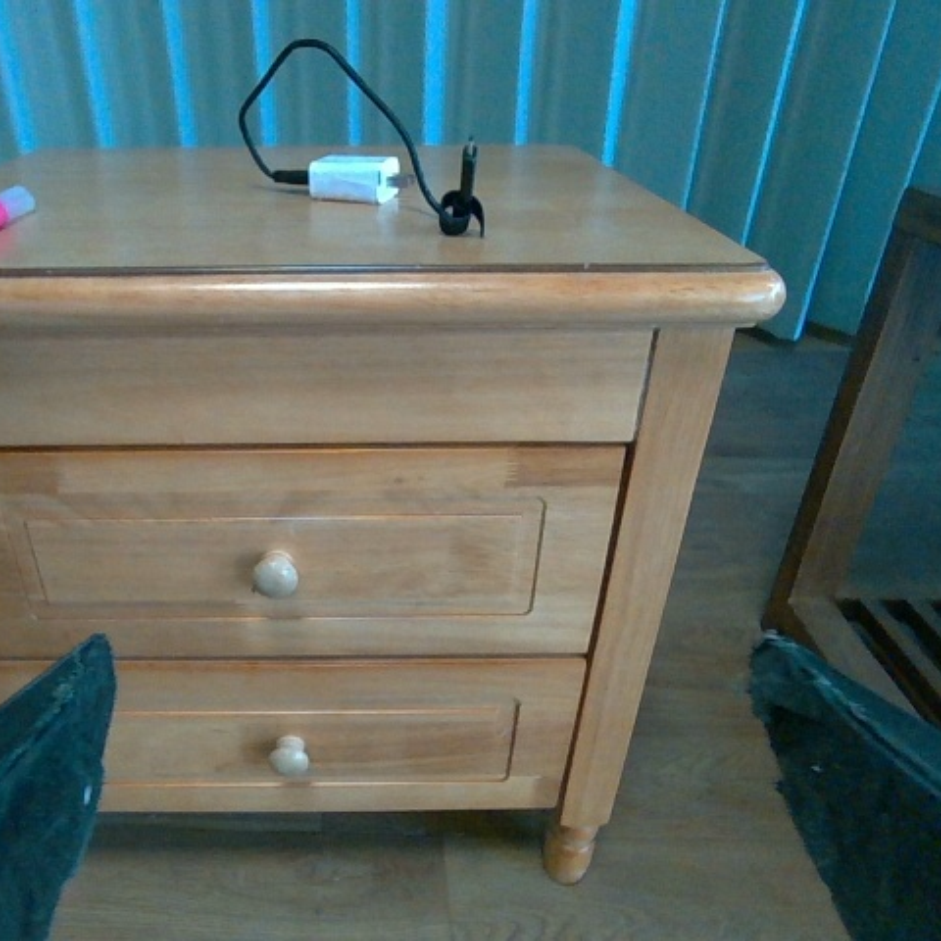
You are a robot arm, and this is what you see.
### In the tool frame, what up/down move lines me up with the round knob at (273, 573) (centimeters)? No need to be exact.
down: 19

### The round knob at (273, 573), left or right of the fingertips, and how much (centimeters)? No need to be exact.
left: 5

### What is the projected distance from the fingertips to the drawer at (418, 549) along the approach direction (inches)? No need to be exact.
11

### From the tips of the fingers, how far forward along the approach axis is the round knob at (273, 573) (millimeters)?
266

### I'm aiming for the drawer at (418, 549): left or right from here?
right

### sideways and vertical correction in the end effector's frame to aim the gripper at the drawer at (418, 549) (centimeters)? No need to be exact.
right: 3, then down: 18

